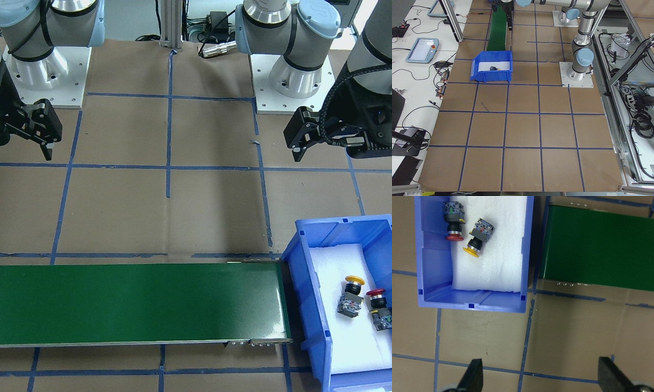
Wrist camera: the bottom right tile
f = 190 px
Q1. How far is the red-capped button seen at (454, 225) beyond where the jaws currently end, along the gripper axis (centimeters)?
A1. About 27 centimeters

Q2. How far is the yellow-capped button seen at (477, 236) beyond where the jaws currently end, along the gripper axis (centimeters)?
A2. About 26 centimeters

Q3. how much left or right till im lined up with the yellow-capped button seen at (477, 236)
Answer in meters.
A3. Left 0.11 meters

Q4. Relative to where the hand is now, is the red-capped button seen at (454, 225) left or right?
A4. Left

